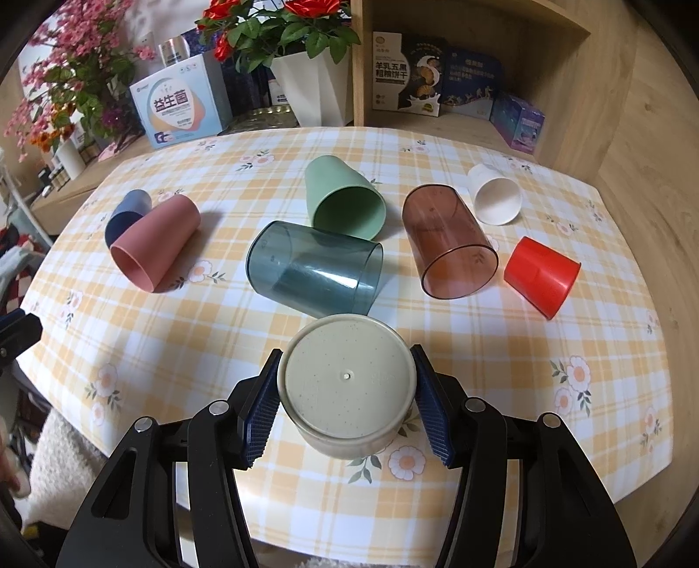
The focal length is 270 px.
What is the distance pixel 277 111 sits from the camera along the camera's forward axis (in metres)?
0.603

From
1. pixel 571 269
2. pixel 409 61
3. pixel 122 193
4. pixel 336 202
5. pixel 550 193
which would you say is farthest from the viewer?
pixel 409 61

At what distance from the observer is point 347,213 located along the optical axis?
0.281 metres

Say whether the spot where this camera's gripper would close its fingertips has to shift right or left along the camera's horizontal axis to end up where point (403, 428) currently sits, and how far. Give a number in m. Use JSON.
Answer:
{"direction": "right", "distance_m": 0.040}

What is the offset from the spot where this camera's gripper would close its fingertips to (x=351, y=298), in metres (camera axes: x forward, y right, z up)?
(0.046, 0.003, 0.032)

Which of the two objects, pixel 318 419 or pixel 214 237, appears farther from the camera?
pixel 214 237

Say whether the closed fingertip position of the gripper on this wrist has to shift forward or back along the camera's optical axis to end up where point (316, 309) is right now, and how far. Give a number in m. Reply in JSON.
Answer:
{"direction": "forward", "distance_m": 0.065}

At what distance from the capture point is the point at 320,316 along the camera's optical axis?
0.199m

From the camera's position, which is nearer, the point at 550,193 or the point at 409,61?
the point at 550,193

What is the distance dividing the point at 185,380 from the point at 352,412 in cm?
17.9

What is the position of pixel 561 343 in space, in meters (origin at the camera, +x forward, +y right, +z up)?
(0.200, 0.213, -0.052)

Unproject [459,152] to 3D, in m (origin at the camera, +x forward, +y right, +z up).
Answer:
(0.399, 0.200, 0.242)

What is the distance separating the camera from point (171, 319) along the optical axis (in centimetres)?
22.8

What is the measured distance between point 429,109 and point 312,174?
0.498m

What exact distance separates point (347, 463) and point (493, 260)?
0.626 feet

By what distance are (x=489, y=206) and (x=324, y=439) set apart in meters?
0.314

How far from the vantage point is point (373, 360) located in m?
0.099

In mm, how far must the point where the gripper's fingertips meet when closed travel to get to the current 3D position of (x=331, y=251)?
84

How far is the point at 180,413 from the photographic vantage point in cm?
17.8

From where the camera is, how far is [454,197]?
22.4cm

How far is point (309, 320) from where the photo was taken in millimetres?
226

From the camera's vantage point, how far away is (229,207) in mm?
319

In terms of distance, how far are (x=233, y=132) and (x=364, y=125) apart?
13.04 inches

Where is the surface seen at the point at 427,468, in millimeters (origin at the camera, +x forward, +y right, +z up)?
(156, 58, -126)

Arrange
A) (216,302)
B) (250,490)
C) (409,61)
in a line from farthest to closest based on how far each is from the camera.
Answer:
(409,61) → (216,302) → (250,490)

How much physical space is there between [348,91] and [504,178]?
0.363 meters

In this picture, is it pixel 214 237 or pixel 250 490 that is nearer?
pixel 250 490
